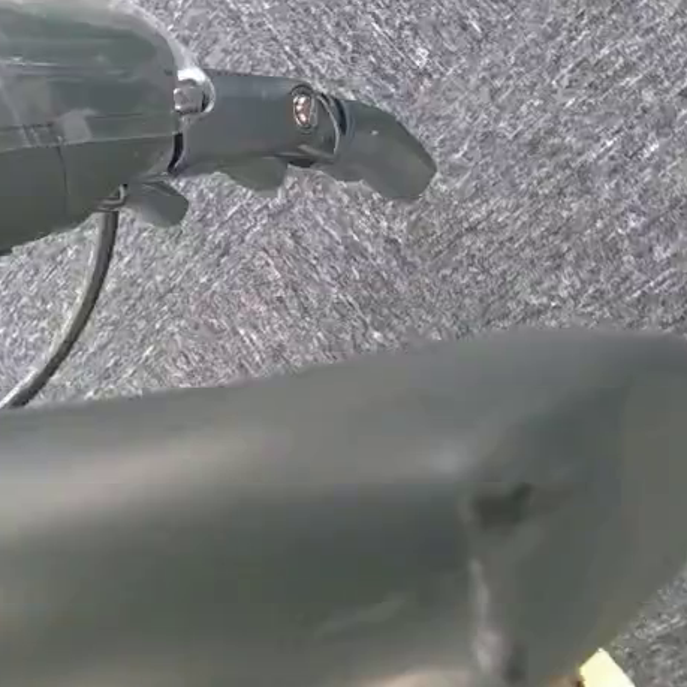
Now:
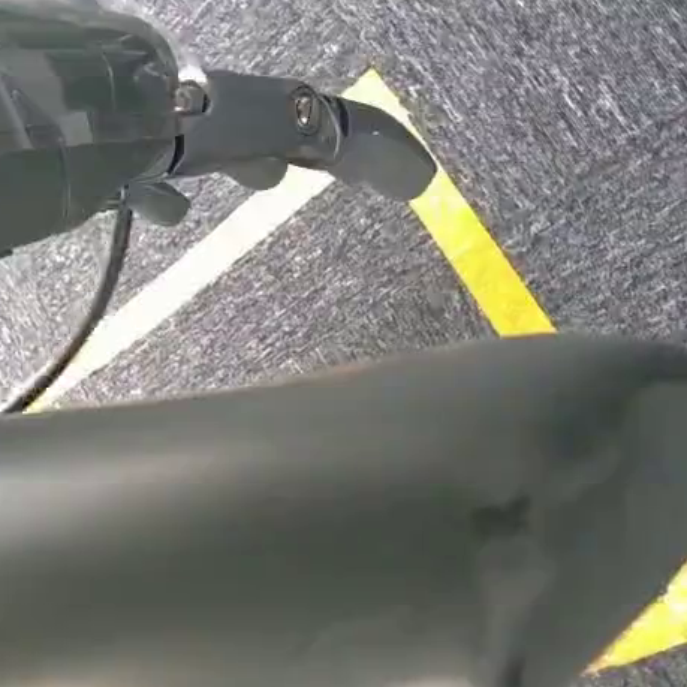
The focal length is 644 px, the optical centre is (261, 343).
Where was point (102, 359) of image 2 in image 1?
hidden
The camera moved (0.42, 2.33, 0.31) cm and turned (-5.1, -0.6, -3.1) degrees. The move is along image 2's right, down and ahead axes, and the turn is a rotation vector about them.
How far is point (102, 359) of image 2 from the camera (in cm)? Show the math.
In image 1: hidden, so can't triangulate
Depth ≈ 73.3 cm
